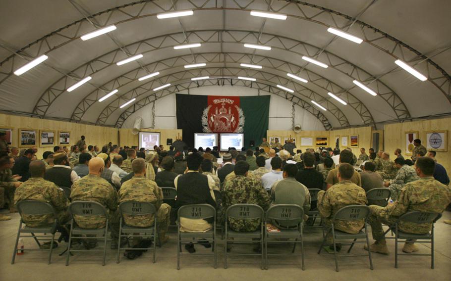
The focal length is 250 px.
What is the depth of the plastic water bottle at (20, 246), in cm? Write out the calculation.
Edge pixels: (20, 238), (20, 255)
Real span ≈ 22.5 cm
Span in pixels = 255 − 238 = 17 px
Distance = focal length × real span ÷ span in pixels = 250 × 22.5 ÷ 17 = 330.9 cm
